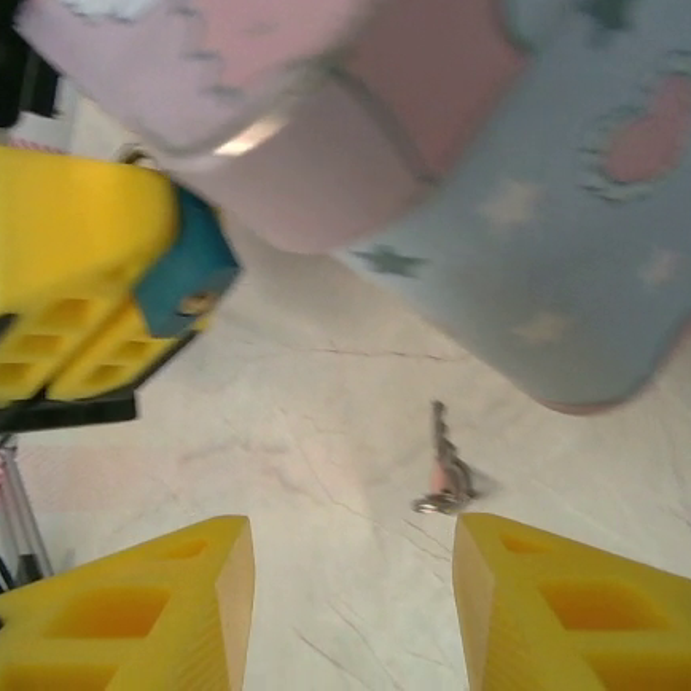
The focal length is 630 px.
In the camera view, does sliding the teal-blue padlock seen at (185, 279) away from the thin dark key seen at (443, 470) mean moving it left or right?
left
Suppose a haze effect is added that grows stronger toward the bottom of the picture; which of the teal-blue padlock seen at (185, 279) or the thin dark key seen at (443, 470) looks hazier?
the thin dark key
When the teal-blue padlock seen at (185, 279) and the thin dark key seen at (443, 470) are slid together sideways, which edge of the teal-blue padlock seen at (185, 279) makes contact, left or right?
right
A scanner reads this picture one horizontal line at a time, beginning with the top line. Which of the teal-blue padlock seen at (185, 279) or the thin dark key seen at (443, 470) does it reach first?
the teal-blue padlock
